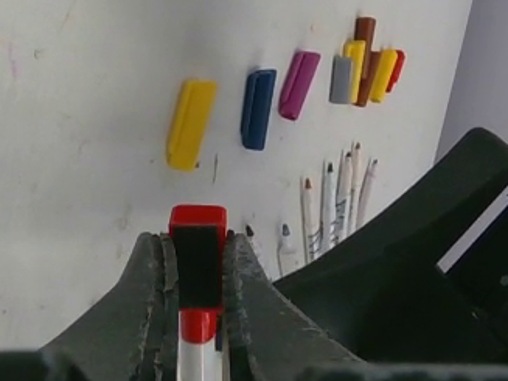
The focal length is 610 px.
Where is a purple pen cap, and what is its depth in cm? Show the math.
Location: (305, 62)
Opposite edges: (284, 117), (308, 52)
Span in pixels = sqrt((308 - 284)^2 + (117 - 52)^2) = 69 px
Physical span ≈ 4.1 cm
Distance from the camera = focal length * physical span / span in pixels = 610 * 4.1 / 69 = 36.2 cm
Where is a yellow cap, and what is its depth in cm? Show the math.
Location: (191, 117)
Opposite edges: (177, 169), (201, 80)
Span in pixels = sqrt((201 - 177)^2 + (169 - 80)^2) = 92 px
Physical span ≈ 3.9 cm
Distance from the camera = focal length * physical span / span in pixels = 610 * 3.9 / 92 = 25.9 cm
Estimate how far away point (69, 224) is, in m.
0.22
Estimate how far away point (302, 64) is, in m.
0.34
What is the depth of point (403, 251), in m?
0.19
